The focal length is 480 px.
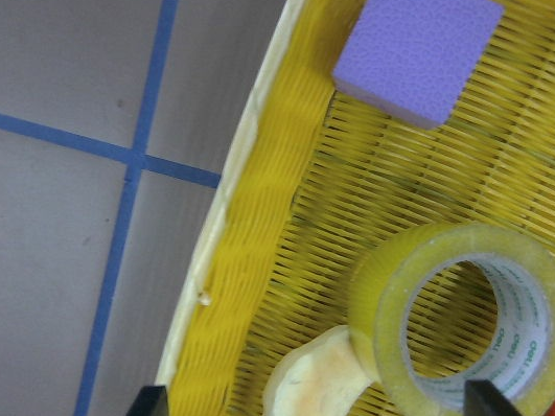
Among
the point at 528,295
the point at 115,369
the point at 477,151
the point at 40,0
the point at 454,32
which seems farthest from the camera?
the point at 115,369

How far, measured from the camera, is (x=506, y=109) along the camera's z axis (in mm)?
283

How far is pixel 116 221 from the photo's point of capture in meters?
0.328

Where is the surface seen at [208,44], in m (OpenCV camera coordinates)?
(-0.043, -0.103, 0.305)

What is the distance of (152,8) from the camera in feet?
1.004

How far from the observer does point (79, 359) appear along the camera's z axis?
0.345 meters

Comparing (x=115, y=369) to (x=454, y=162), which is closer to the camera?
(x=454, y=162)

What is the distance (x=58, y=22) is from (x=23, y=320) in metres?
0.207

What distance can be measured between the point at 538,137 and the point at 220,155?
193 mm

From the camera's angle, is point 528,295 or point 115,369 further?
point 115,369

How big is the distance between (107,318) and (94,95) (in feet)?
0.499

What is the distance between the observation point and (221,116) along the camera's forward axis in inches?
12.21

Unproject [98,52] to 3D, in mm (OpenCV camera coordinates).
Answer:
(-115, -100, 314)

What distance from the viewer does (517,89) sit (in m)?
0.281

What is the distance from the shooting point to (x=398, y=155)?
0.295m

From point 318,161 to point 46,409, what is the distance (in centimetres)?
26.9

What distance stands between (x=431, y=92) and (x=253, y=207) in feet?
0.361

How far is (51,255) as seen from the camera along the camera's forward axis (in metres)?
0.337

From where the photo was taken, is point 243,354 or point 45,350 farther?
point 45,350

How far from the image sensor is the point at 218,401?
0.312m

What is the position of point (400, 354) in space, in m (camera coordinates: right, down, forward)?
(0.062, 0.073, 0.240)

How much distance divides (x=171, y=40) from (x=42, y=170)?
0.125m

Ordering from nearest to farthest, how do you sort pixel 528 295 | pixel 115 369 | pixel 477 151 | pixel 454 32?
1. pixel 454 32
2. pixel 528 295
3. pixel 477 151
4. pixel 115 369
